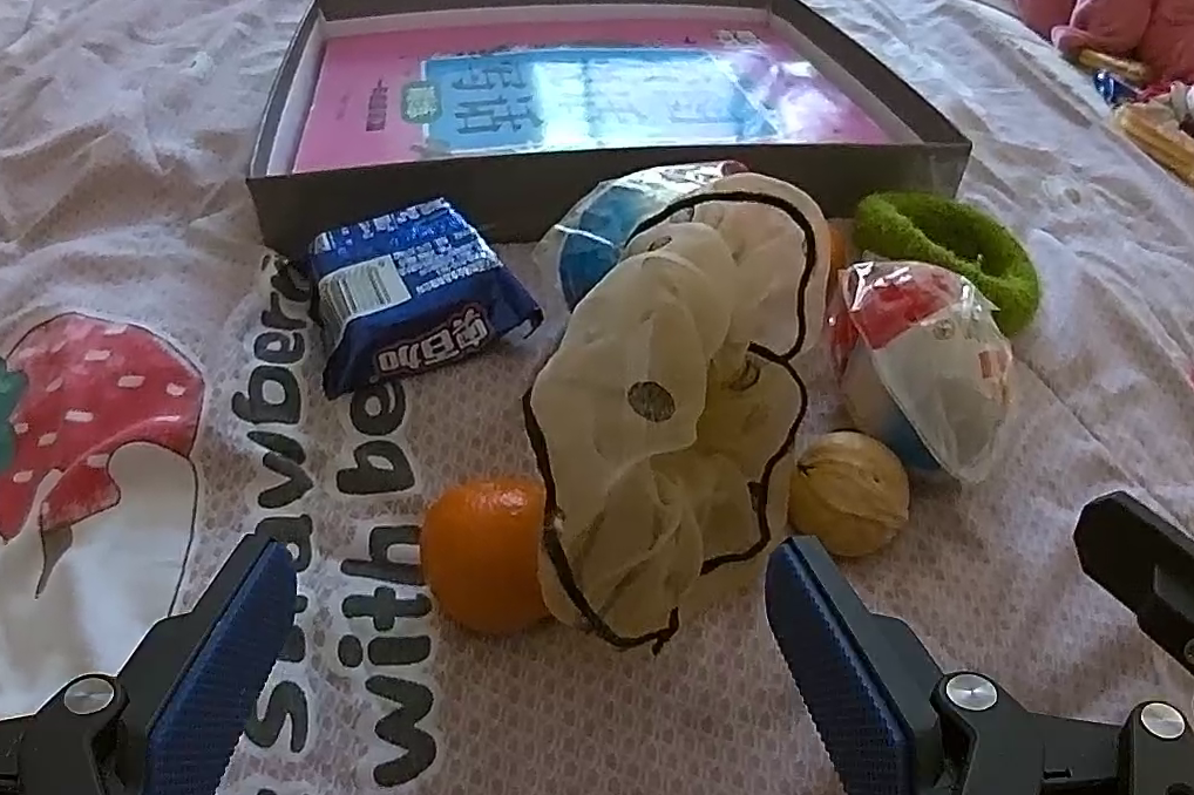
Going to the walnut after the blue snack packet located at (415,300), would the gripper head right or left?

right

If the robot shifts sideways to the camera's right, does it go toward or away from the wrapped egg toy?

toward

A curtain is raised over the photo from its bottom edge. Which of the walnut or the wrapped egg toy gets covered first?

the walnut

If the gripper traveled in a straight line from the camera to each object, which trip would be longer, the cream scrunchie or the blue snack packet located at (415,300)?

the blue snack packet

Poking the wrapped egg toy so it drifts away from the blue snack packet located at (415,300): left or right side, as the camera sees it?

left

